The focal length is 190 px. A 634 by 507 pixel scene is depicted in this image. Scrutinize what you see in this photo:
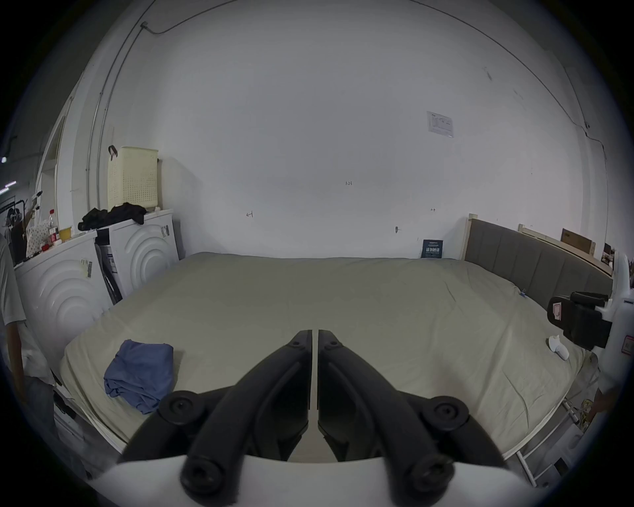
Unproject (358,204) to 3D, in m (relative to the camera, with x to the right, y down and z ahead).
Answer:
(0.260, -0.313, 1.142)

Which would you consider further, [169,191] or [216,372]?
[169,191]

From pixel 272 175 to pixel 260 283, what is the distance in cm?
69.2

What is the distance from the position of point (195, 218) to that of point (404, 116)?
163.8cm

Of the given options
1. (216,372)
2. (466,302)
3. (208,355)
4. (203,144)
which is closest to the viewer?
(216,372)

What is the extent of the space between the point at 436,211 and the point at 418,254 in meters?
0.34

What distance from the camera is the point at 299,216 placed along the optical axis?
117.7 centimetres

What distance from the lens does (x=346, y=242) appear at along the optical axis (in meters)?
1.22

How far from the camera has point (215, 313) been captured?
1.884 feet

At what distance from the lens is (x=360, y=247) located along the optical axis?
4.017 feet

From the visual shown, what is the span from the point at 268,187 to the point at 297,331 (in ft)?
3.03

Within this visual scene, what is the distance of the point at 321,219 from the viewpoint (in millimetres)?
1179

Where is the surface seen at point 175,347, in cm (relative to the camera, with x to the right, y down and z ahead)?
(-41.1, 27.1, 39.4)

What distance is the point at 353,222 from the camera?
117.8cm

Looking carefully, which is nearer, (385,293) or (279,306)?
(279,306)

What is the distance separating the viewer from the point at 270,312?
0.61 metres

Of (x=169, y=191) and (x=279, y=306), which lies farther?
(x=169, y=191)

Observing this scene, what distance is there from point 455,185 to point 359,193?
29.21 inches

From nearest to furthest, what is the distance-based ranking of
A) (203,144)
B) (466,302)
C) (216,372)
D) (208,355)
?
(216,372), (208,355), (466,302), (203,144)

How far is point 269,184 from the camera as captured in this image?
1117mm

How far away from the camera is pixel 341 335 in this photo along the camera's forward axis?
50.6 centimetres

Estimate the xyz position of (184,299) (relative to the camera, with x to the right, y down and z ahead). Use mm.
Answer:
(-543, 187, 627)

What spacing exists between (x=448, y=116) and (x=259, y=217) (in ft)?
5.13
